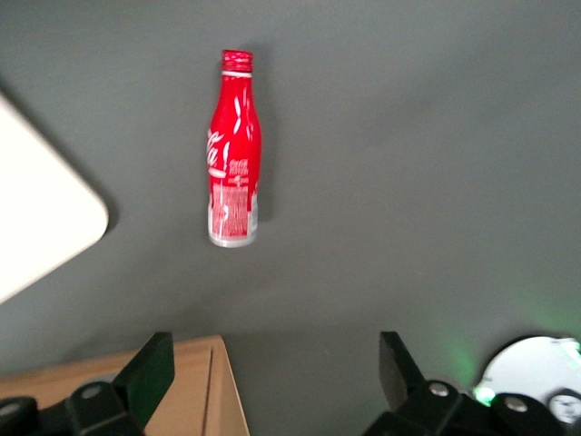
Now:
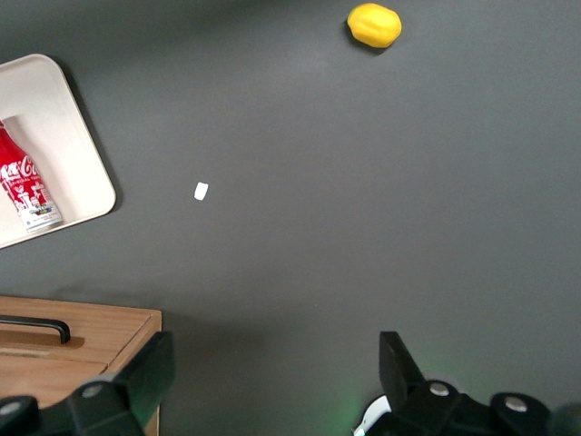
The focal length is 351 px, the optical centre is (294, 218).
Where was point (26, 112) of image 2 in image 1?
out of view
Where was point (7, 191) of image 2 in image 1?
out of view
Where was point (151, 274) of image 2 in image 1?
[193, 297]
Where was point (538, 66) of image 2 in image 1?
out of view
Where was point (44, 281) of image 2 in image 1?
[46, 343]
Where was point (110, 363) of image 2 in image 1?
out of view
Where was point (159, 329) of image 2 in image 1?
[226, 360]
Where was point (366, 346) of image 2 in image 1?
[483, 304]
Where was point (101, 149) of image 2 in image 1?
[55, 137]
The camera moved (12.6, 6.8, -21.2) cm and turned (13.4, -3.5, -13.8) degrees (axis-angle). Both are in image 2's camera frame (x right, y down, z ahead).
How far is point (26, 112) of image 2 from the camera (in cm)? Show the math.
In image 1: out of view, so can't triangulate
Estimated depth ≈ 57.0 cm
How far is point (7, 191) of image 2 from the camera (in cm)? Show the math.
In image 1: out of view, so can't triangulate
Estimated depth ≈ 56.2 cm
